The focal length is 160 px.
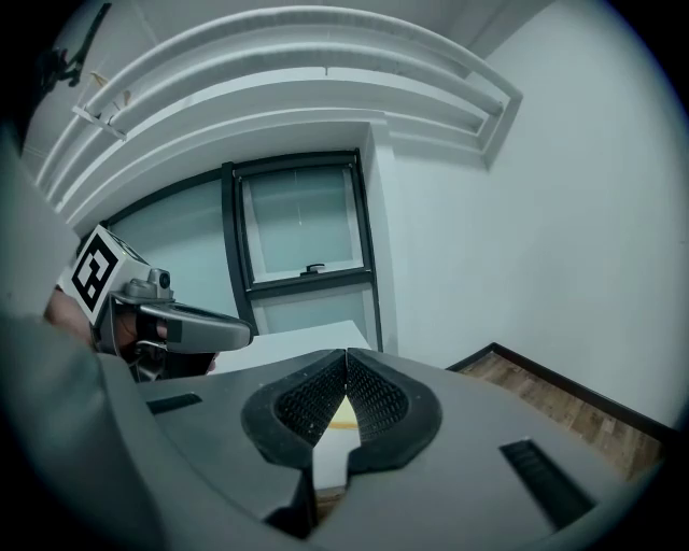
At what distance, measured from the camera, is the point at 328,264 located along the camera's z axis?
3.629 feet

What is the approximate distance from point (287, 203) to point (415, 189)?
800mm

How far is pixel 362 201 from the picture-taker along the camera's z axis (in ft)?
3.380

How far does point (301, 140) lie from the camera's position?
808mm

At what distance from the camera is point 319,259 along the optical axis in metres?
1.091

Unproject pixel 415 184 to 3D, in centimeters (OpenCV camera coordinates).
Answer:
(39.4, -50.5, 82.6)

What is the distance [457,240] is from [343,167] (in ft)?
2.941

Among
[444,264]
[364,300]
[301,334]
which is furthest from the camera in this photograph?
[364,300]

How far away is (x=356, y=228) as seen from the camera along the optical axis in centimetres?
110.6

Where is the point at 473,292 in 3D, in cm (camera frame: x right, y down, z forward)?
(89.4, 13.8, 97.4)

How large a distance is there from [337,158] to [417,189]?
560mm

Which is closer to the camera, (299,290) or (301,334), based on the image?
(301,334)

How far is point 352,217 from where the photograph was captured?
1.092 metres

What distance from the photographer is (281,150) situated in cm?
86.0

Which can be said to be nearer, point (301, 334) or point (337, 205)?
point (301, 334)

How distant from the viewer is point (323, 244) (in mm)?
1083

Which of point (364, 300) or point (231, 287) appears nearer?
point (231, 287)

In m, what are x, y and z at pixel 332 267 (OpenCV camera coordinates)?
(-0.097, -0.036, 1.113)

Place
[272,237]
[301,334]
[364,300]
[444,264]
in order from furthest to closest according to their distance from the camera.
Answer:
1. [364,300]
2. [272,237]
3. [444,264]
4. [301,334]

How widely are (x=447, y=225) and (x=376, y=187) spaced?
1.609 feet

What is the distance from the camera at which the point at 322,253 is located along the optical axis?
109.0 cm

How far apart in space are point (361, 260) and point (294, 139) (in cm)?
89.1

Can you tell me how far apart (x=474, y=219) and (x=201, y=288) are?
6.470ft
